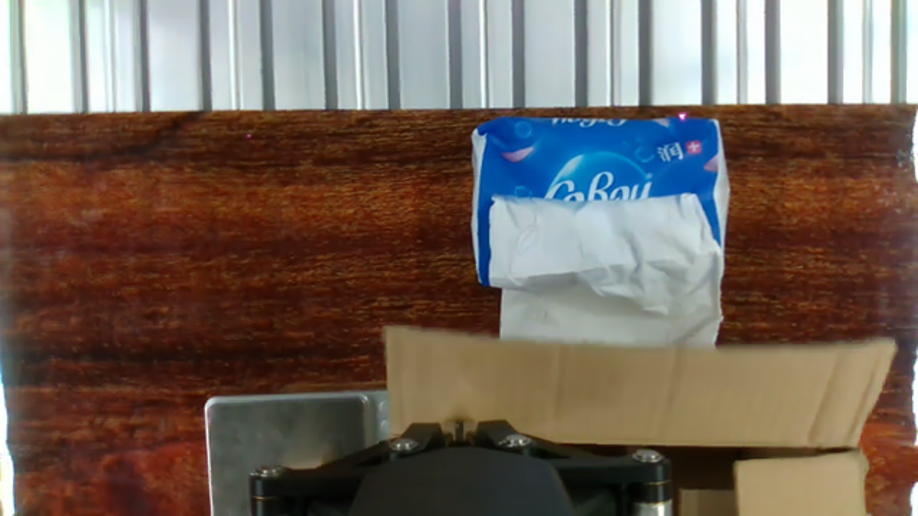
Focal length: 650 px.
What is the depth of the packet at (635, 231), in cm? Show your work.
Physical span ≈ 14.5 cm
Endpoints: (472, 231), (725, 231)
Span in pixels = 725 - 472 = 253 px
Depth = focal length × physical span / span in pixels = 650 × 14.5 / 253 = 37.3 cm
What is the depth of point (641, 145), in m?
0.371
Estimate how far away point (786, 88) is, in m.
0.417
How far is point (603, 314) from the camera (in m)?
0.418
